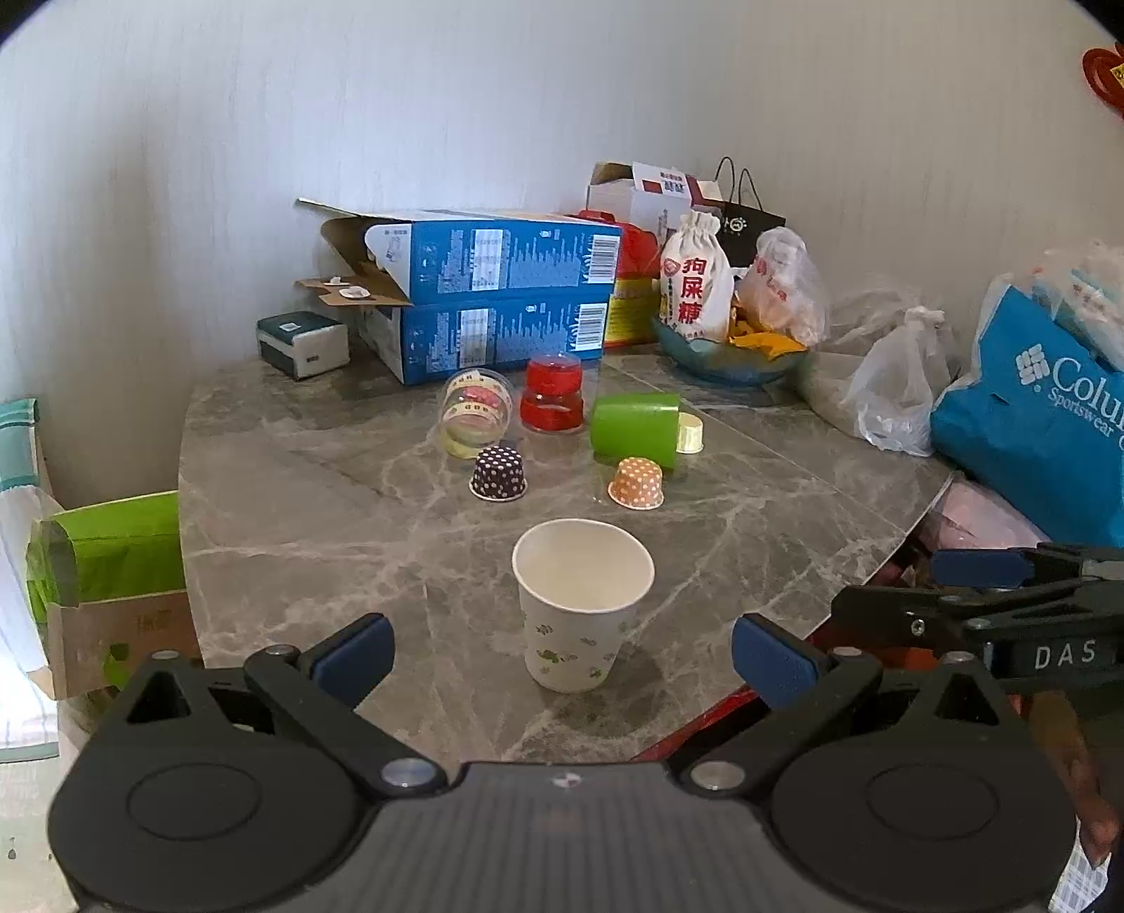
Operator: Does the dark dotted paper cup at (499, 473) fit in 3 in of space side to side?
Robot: Yes.
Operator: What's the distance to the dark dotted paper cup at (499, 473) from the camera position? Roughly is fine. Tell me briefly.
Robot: 17 in.
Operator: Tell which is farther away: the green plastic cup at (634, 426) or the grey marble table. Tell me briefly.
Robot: Looks like the green plastic cup.
